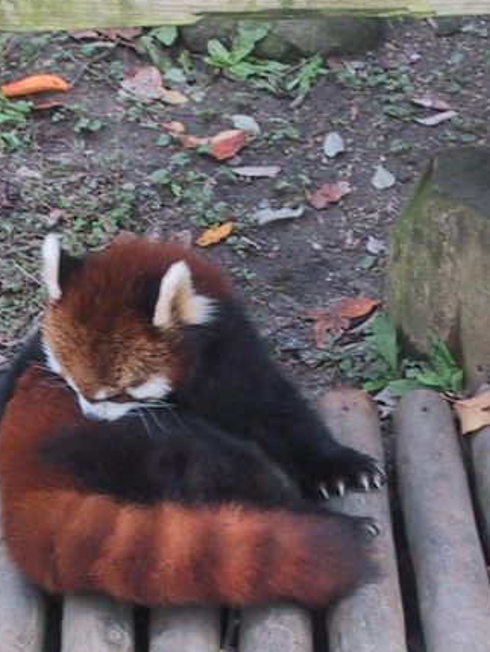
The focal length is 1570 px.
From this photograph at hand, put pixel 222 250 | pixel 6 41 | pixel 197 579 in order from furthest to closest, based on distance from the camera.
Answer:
pixel 6 41, pixel 222 250, pixel 197 579

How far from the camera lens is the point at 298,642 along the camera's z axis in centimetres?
274

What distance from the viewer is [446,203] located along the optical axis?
12.4 feet

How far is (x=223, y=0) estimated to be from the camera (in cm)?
197

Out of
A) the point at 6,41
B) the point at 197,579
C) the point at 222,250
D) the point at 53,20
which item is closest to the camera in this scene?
the point at 53,20

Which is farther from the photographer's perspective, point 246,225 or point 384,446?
point 246,225

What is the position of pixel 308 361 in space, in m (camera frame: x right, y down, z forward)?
(0.17, 0.10, 4.33)

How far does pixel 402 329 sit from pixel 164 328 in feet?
3.93

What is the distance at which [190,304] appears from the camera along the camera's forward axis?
3046 millimetres

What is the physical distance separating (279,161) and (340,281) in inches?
26.4

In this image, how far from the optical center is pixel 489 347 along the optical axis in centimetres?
385

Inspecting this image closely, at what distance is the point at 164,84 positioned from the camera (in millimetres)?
5520

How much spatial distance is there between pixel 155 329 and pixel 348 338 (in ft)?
4.76

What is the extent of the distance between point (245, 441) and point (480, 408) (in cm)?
66

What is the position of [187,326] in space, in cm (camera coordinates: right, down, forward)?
(-11, 0, 307)

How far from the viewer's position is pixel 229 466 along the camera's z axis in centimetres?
294

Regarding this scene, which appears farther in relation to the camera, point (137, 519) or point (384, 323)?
point (384, 323)

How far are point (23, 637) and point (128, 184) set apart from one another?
2470 mm

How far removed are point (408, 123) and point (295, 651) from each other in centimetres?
302

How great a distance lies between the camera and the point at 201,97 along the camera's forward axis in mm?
5471

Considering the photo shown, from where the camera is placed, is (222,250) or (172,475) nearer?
(172,475)

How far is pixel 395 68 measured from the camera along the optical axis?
5.70 m

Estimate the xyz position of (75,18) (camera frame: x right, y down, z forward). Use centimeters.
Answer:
(-21, -38, 198)
